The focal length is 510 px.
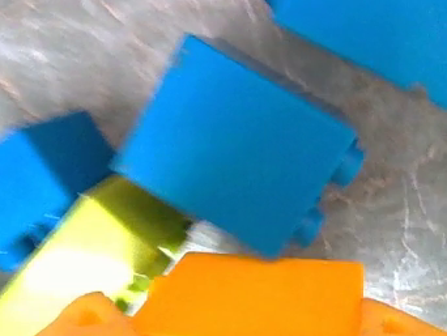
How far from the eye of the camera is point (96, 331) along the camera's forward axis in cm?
8.0

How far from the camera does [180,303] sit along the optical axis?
0.284ft

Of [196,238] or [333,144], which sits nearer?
[333,144]

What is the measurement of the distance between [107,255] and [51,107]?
0.163 ft

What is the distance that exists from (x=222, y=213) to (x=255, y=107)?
0.022 m

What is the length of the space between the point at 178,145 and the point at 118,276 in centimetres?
3.3

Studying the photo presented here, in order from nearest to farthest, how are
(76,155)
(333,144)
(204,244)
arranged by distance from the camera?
(333,144) < (76,155) < (204,244)

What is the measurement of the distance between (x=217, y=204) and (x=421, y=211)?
0.059 m

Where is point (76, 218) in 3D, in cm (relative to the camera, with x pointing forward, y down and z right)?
(11.0, 1.1, -3.1)

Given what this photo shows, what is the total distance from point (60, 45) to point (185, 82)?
54 millimetres

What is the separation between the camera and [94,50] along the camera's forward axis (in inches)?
5.26

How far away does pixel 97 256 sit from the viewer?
0.365 ft

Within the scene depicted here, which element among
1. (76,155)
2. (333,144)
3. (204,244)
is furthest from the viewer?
(204,244)

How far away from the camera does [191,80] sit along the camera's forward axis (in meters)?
0.097

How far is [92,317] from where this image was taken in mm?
87

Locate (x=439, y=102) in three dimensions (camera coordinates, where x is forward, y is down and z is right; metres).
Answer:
(0.091, -0.012, 0.040)

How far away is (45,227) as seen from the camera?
0.383ft

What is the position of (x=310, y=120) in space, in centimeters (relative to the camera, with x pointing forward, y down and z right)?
(9.5, -0.9, 1.6)

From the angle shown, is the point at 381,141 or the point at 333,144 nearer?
the point at 333,144

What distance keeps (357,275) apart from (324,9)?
0.049 metres

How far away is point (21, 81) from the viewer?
0.139m

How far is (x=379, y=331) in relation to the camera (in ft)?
0.258
